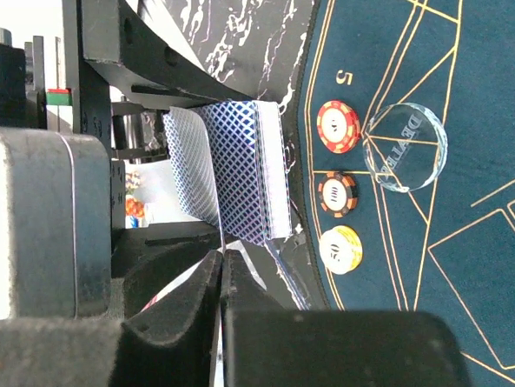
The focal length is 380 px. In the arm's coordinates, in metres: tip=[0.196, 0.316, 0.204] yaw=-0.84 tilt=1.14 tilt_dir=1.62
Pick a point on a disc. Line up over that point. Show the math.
Disc: pixel (339, 123)
Where the gripper would land: (221, 257)
Gap right in the image ≈ -0.107 m, after correcting for the viewing angle (in raw pixels, the point is right of the landing spot)
Gap up in the image ≈ 0.045 m
Image right, in the arm's axes = (cos(yaw), sin(yaw)) = (cos(-0.84), sin(-0.84)) = (0.667, -0.745)
Image up, in the arm's axes = (-sin(yaw), cos(yaw)) = (0.745, 0.667)
Move = gap right * image right + gap up * image up = -0.107 * (0.667, -0.745) + 0.045 * (0.745, 0.667) = (-0.038, 0.110) m
Goal = tip + move = (0.196, 0.316) + (-0.038, 0.110) = (0.158, 0.426) m
Distance to move = sqrt((-0.038)^2 + 0.110^2) = 0.116 m
Lined up to begin with (within 0.02 m)? 0.116 >= 0.02, so no
